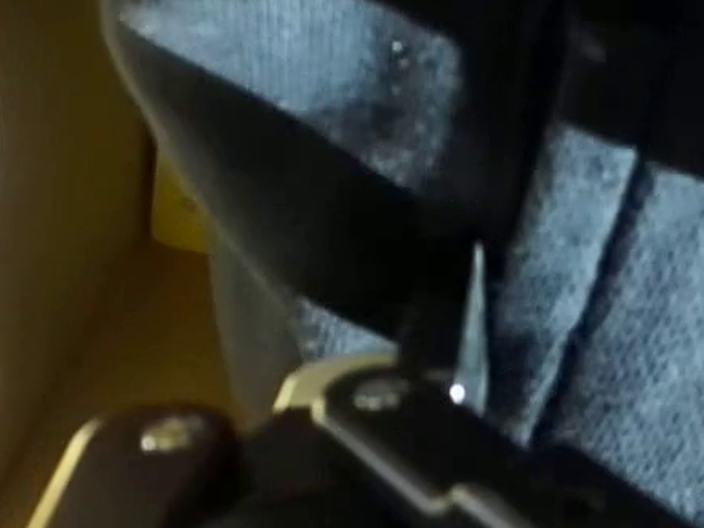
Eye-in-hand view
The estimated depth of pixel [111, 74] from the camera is 316mm.
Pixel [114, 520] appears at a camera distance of 103mm.
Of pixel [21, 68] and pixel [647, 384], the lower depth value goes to pixel [647, 384].
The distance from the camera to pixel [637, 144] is 144mm.
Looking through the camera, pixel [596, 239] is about 148mm away.
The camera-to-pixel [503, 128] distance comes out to 148mm.
